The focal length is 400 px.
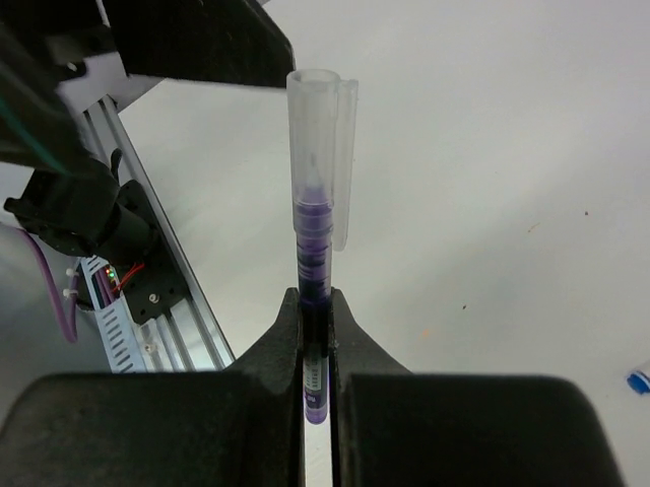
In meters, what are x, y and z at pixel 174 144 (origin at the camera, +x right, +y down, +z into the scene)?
(-0.206, -0.138, 0.546)

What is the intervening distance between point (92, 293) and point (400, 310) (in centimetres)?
37.5

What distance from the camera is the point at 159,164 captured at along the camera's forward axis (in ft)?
1.768

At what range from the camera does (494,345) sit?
13.02 inches

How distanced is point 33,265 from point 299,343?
1.935 feet

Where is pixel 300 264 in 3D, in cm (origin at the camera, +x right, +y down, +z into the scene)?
(-0.6, 0.5, 10.8)

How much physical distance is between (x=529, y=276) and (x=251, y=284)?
0.882ft

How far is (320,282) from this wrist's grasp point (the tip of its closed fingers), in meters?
0.038

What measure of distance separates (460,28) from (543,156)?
205 mm

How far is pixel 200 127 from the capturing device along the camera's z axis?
0.544 metres

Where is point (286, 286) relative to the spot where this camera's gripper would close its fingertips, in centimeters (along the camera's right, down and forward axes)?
(-3.5, 2.3, 26.1)

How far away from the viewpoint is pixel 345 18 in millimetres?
544

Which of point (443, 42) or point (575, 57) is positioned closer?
point (575, 57)

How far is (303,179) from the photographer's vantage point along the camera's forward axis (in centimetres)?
9.1

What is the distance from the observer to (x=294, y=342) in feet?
0.312

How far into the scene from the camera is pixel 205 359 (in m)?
0.405

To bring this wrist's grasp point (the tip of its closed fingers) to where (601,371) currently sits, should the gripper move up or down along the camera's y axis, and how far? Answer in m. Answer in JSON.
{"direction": "down", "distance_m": 0.077}

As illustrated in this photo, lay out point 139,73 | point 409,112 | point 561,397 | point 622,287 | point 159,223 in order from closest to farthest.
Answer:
point 561,397
point 139,73
point 622,287
point 409,112
point 159,223

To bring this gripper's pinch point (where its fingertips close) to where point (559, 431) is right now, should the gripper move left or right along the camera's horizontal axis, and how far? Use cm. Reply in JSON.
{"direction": "right", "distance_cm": 2.1}

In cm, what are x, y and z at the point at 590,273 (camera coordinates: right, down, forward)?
(22.4, 2.4, 33.0)

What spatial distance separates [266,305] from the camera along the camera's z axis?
40.8 centimetres

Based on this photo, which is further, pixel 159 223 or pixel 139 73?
pixel 159 223

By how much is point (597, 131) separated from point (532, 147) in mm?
59

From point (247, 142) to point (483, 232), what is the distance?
306mm

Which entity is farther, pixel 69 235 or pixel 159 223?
pixel 159 223

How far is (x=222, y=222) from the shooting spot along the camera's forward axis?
46.7 centimetres

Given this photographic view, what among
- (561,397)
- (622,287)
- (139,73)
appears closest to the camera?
(561,397)
